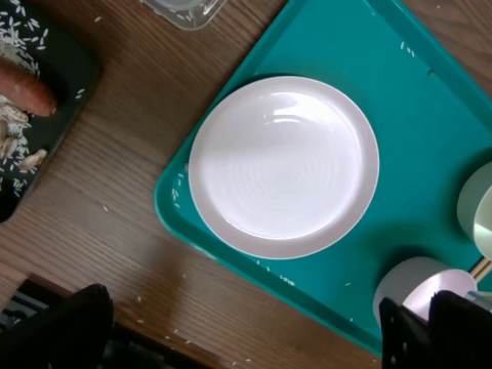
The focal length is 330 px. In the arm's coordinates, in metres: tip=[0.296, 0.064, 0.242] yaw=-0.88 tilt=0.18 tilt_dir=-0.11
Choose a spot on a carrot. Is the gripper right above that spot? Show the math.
Carrot: at (5, 77)
Where the gripper would land: (239, 139)
Offset right in the picture ~ -0.183 m
Offset up in the picture ~ 0.057 m
Picture right, in the arm's axes = (cos(yaw), sin(yaw)) = (cos(-0.88), sin(-0.88)) = (0.637, -0.771)
Picture up, in the arm's axes = (-sin(yaw), cos(yaw)) = (0.771, 0.637)
Move = offset right * picture right + offset up * picture up = -0.183 * (0.637, -0.771) + 0.057 * (0.771, 0.637) = (-0.073, 0.177) m
New position = tip + move = (0.296, 0.064) + (-0.073, 0.177) = (0.223, 0.241) m
Length of the move = sqrt((-0.073)**2 + 0.177**2) = 0.191 m
Lined up (within 0.02 m)? 0.191 >= 0.02, so no
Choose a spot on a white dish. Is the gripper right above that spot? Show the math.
White dish: at (285, 159)
Where the gripper would land: (239, 139)
Offset right in the picture ~ 0.045 m
Offset up in the picture ~ -0.022 m
Picture right, in the arm's axes = (cos(yaw), sin(yaw)) = (cos(-0.88), sin(-0.88)) = (0.637, -0.771)
Picture up, in the arm's axes = (-sin(yaw), cos(yaw)) = (0.771, 0.637)
Move = offset right * picture right + offset up * picture up = 0.045 * (0.637, -0.771) + (-0.022) * (0.771, 0.637) = (0.012, -0.049) m
New position = tip + move = (0.296, 0.064) + (0.012, -0.049) = (0.308, 0.015) m
Length of the move = sqrt(0.012**2 + (-0.049)**2) = 0.050 m
Lined up (within 0.02 m)? 0.050 >= 0.02, so no
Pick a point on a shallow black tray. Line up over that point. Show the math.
Shallow black tray: at (69, 68)
Where the gripper would land: (239, 139)
Offset right in the picture ~ -0.145 m
Offset up in the picture ~ 0.064 m
Picture right, in the arm's axes = (cos(yaw), sin(yaw)) = (cos(-0.88), sin(-0.88)) = (0.637, -0.771)
Picture up, in the arm's axes = (-sin(yaw), cos(yaw)) = (0.771, 0.637)
Move = offset right * picture right + offset up * picture up = -0.145 * (0.637, -0.771) + 0.064 * (0.771, 0.637) = (-0.043, 0.153) m
New position = tip + move = (0.296, 0.064) + (-0.043, 0.153) = (0.253, 0.217) m
Length of the move = sqrt((-0.043)**2 + 0.153**2) = 0.159 m
Lined up to begin with (within 0.02 m)? 0.159 >= 0.02, so no
